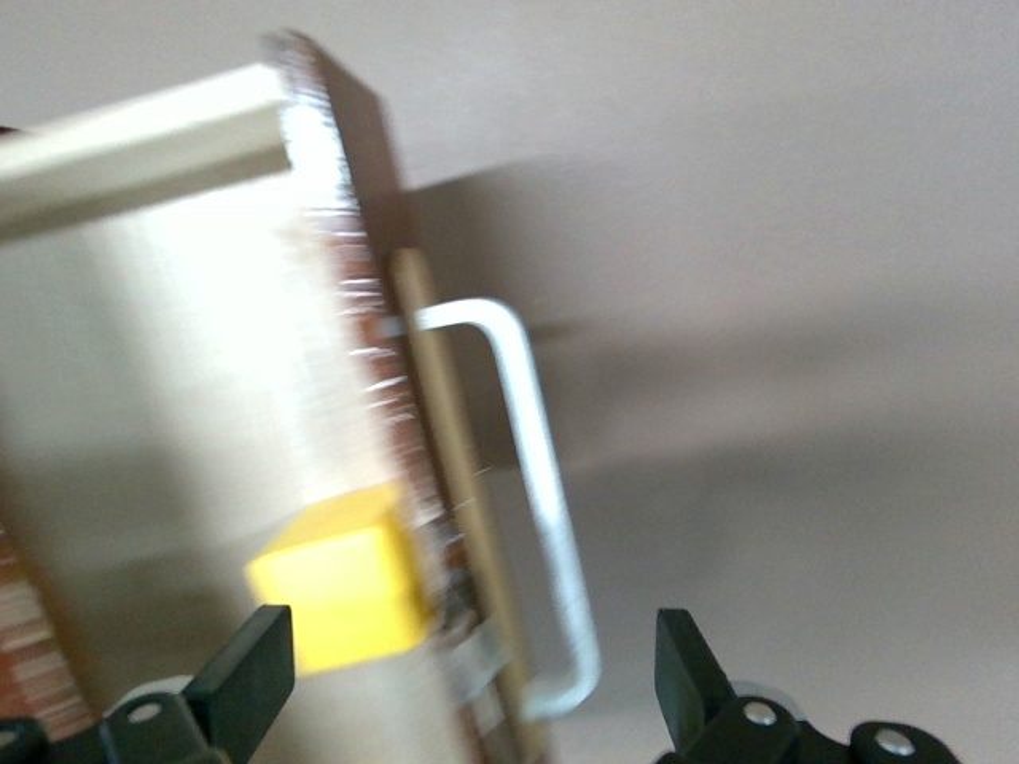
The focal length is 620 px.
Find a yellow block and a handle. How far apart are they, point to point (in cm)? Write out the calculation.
Yellow block: pixel (341, 565), depth ≈ 21.8 cm
Handle: pixel (553, 696), depth ≈ 23.6 cm
Offset in the image plane ≈ 9.4 cm
Depth offset = 23.6 − 21.8 = 1.8 cm
Distance = √(offset in the image plane² + depth offset²) = √(9.4² + 1.8²) = 9.6 cm
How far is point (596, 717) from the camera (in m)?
0.422
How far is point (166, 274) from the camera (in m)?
0.240
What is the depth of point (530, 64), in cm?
32.7
